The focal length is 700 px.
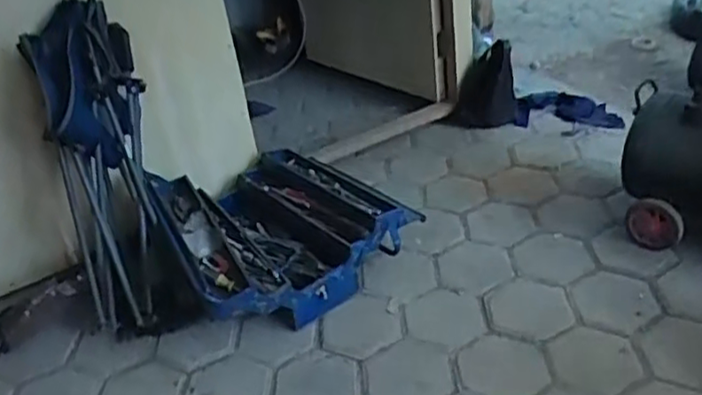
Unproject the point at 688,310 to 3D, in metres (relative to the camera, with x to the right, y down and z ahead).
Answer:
(0.738, 0.247, 1.534)

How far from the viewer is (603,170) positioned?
189.2 cm

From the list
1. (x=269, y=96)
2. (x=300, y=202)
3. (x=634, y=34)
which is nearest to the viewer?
(x=300, y=202)

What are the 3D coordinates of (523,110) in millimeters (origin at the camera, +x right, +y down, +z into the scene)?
(553, -280, 2247)

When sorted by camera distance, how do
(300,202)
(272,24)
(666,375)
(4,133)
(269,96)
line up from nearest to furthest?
(666,375), (4,133), (300,202), (269,96), (272,24)

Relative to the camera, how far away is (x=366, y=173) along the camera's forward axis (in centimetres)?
231.8

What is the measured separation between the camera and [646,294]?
62.87 inches

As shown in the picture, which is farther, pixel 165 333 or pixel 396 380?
pixel 165 333

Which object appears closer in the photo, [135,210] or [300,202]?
[135,210]

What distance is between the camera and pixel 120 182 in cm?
169.7

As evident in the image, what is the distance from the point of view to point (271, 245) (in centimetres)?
181.1

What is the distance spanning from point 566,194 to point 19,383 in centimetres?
144.6

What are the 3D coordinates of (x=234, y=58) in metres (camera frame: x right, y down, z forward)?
(-0.309, -0.370, 1.857)

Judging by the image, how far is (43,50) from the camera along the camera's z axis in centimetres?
151.0

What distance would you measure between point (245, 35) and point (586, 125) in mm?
1335

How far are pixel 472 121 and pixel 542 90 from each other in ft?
0.948

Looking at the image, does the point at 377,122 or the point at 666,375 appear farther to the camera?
the point at 377,122

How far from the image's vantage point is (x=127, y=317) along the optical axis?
168.0cm

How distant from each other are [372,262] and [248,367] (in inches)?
15.88

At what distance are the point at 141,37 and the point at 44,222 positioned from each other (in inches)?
21.01

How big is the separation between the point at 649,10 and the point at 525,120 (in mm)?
480

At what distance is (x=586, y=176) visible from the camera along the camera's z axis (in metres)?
1.900

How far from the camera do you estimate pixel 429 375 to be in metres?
1.515
